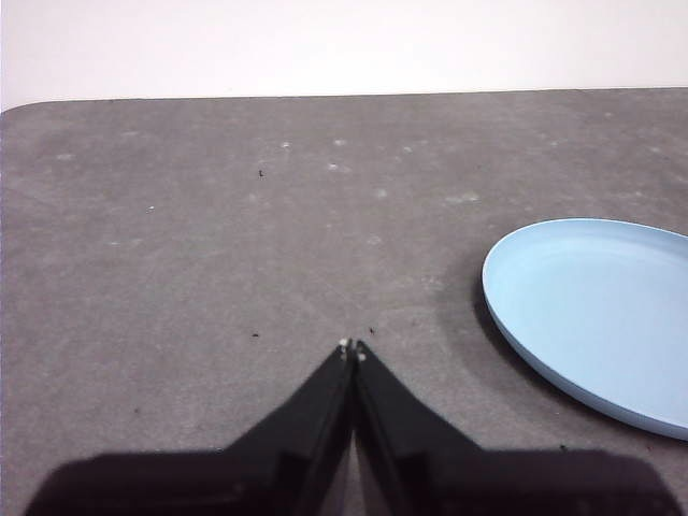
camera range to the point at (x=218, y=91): 73cm
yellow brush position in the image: yellow brush not found
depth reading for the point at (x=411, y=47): 74cm
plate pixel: (x=591, y=316)
